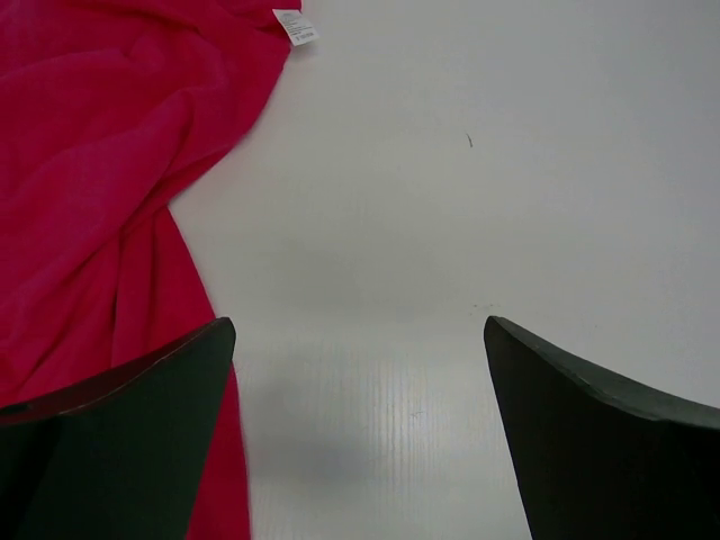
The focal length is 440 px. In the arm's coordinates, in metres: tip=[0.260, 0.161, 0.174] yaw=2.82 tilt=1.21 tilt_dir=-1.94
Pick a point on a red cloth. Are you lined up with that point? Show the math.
Red cloth: pixel (126, 96)
Going straight down, the gripper lands at: (333, 376)
Error right in the picture ≈ -0.157 m
Error up in the picture ≈ 0.197 m
Picture right, in the arm's axes = (cos(yaw), sin(yaw)) = (cos(2.82), sin(2.82)) = (-0.949, 0.316)
Picture up, in the arm's axes = (-sin(yaw), cos(yaw)) = (-0.316, -0.949)
Move = error right × picture right + error up × picture up = -0.157 × (-0.949, 0.316) + 0.197 × (-0.316, -0.949) = (0.087, -0.237) m
Goal = tip + move = (0.260, 0.161) + (0.087, -0.237) = (0.347, -0.076) m
Distance to move = √(0.087² + (-0.237)²) = 0.252 m
Lined up (within 0.02 m)? 0.252 ≥ 0.02, so no
